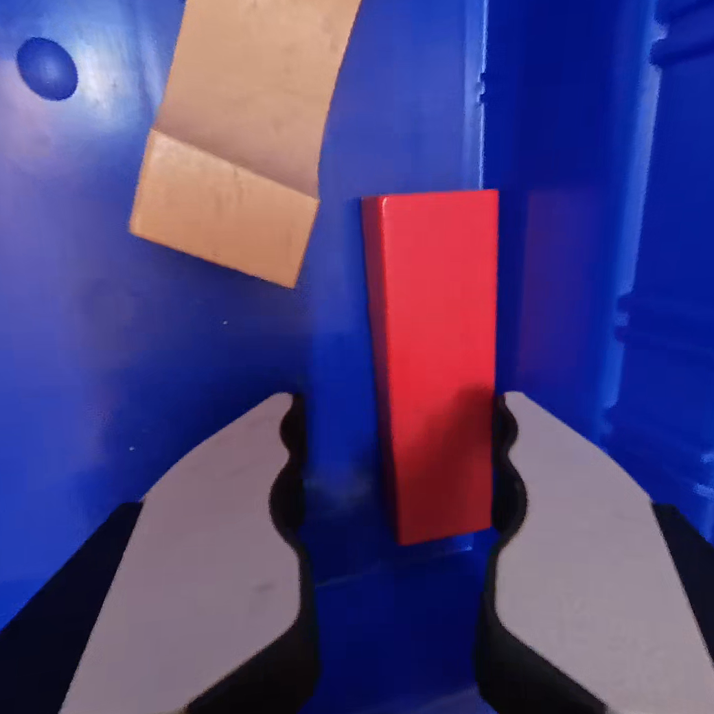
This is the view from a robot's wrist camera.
<question>the depth at point (491, 91)? Give it in cm.</question>
<answer>14.1 centimetres.</answer>
<question>I'd like the distance from the camera to point (217, 104). Give it in cm.</question>
<answer>11.5 centimetres.</answer>
<question>Which is farther out, point (265, 655) or point (156, 209)?</question>
<answer>Point (156, 209).</answer>
<question>how far point (570, 375) from point (265, 655)
Give it in cm.</question>
<answer>9.0 centimetres.</answer>
<question>Measure how far point (156, 209) and point (491, 91) are from each other. Give it in cm.</question>
<answer>8.4 centimetres.</answer>
<question>Can you tell how far point (570, 375) is from the camera? Give it in cm.</question>
<answer>12.2 centimetres.</answer>
